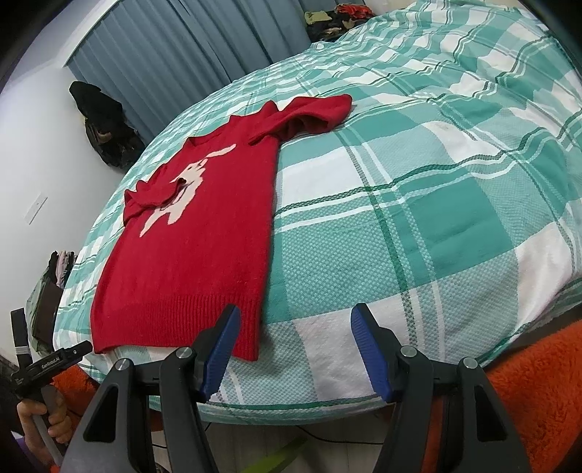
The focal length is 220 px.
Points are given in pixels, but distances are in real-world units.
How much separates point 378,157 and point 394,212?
0.08 meters

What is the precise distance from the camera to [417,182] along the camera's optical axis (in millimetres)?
163

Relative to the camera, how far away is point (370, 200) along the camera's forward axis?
173 mm

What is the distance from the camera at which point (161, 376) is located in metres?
0.06

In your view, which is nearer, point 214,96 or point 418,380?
point 418,380

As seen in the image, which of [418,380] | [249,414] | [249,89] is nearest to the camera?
[418,380]

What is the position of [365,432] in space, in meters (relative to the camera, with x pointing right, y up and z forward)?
(0.183, -0.464, 0.406)

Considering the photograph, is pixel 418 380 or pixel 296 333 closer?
pixel 418 380

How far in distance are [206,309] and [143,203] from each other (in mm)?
306

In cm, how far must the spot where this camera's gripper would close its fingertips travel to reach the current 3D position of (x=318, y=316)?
2.4

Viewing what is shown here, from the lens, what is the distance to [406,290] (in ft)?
0.43

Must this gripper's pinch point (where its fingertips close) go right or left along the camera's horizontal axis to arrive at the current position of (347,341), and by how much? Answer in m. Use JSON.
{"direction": "right", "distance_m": 0.035}

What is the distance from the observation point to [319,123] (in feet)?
0.93

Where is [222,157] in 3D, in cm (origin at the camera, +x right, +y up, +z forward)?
(-12.5, 16.2, 35.4)

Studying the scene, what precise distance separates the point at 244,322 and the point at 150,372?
9.2 centimetres

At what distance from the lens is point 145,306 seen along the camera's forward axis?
203 millimetres

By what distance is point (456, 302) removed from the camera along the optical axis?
0.388ft

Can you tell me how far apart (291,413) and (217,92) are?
173.7 centimetres

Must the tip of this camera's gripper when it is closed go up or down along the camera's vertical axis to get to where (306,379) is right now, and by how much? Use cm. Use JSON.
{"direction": "down", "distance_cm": 6.2}

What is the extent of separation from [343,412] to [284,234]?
0.518ft

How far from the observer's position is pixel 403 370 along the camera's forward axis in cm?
6.8

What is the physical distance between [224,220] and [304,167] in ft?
0.34

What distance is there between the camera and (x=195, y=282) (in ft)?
0.63

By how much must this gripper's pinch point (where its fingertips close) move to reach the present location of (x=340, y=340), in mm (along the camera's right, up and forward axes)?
(30, -24, 10)

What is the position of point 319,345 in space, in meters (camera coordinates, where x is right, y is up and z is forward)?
(0.018, -0.066, 0.145)

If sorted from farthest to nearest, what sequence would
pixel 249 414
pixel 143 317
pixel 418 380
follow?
pixel 143 317 > pixel 249 414 > pixel 418 380

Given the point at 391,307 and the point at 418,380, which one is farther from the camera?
the point at 391,307
